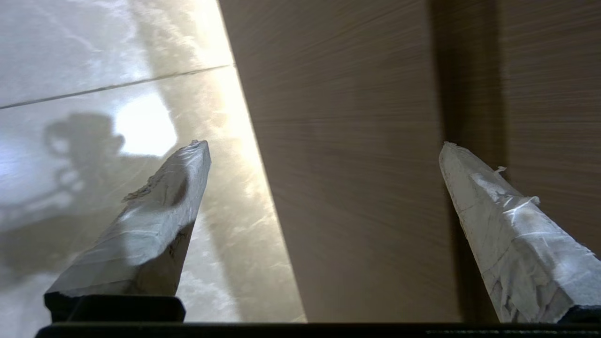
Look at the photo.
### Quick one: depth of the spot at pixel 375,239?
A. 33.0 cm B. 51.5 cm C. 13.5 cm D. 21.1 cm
D

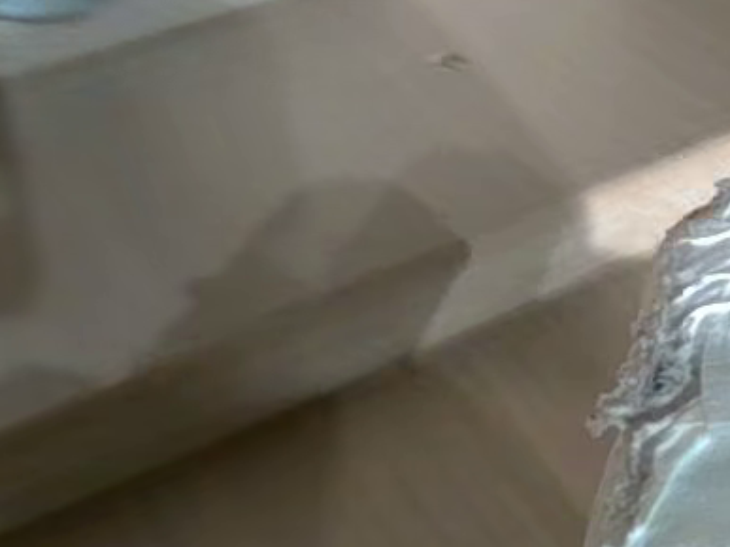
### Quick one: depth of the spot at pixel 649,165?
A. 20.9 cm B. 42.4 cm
A

